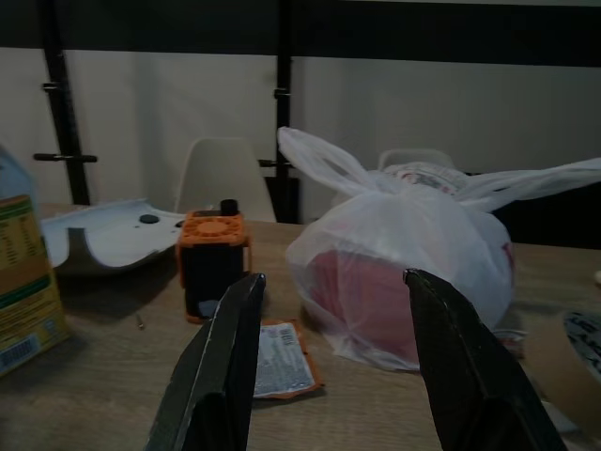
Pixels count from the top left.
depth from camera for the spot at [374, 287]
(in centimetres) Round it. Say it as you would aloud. twenty-nine centimetres
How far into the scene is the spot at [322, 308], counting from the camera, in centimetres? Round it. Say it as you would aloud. thirty-three centimetres
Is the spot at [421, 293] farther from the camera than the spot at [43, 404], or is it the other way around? the spot at [43, 404]
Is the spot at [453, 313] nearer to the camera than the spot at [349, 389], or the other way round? the spot at [453, 313]
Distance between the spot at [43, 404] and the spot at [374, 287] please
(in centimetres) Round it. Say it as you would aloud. twenty-four centimetres
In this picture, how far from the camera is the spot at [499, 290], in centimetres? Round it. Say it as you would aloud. thirty centimetres
